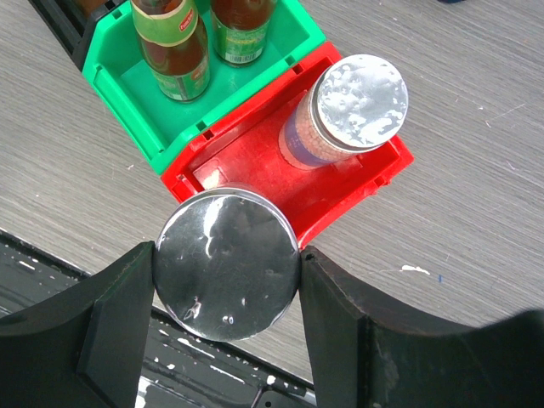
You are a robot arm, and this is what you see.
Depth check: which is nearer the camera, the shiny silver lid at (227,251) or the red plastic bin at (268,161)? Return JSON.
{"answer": "shiny silver lid"}

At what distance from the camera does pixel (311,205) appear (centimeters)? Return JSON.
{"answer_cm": 37.2}

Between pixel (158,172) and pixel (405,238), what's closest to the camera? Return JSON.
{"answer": "pixel (158,172)"}

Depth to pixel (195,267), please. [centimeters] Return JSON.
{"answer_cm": 13.4}

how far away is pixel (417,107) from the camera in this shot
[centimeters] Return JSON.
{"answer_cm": 39.3}

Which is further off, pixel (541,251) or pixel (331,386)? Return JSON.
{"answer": "pixel (541,251)"}

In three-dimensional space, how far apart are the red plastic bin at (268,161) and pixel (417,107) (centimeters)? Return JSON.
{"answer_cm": 16.4}

